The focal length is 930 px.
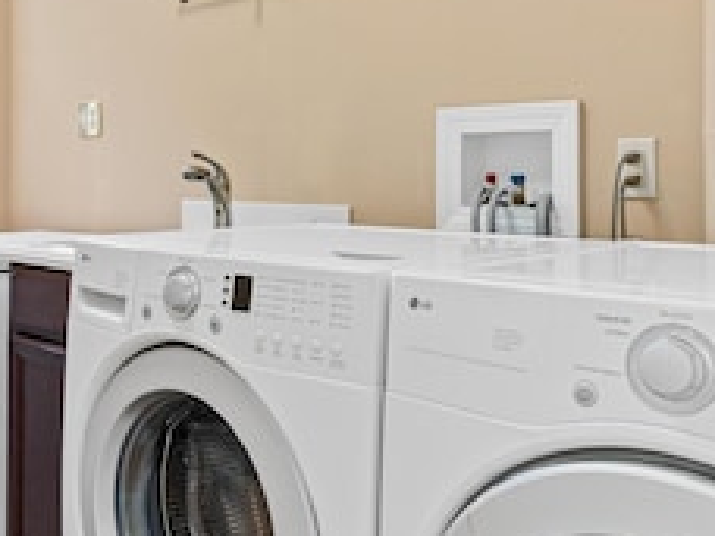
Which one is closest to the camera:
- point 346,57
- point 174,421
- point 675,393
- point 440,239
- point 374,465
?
point 675,393

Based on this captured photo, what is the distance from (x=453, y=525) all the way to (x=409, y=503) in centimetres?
6

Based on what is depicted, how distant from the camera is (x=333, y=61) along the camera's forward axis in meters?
2.16

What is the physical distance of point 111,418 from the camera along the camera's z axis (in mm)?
1432

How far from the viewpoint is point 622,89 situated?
1.80 metres

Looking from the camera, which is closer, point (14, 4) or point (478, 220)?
point (478, 220)

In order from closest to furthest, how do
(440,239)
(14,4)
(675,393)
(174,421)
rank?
1. (675,393)
2. (174,421)
3. (440,239)
4. (14,4)

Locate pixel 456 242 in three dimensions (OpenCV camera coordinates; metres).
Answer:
(0.15, -0.05, 1.65)

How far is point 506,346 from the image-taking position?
1.02m

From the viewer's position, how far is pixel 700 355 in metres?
0.92

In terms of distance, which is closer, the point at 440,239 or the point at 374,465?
the point at 374,465

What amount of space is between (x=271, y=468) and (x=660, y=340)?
20.2 inches

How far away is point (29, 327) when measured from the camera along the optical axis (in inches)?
79.6

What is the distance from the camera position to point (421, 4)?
2.01 metres

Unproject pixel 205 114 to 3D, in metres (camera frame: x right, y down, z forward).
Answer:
(-0.40, -0.41, 2.43)

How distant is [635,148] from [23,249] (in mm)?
1271

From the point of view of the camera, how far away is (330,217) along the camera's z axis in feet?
7.10

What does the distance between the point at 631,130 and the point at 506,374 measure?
91 cm

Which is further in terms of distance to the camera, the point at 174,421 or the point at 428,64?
the point at 428,64

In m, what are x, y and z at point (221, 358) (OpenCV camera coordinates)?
(-0.19, 0.12, 1.27)

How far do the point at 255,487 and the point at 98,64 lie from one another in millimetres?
1757

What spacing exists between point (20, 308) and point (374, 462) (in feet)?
3.95

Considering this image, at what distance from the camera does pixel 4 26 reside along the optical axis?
3004mm
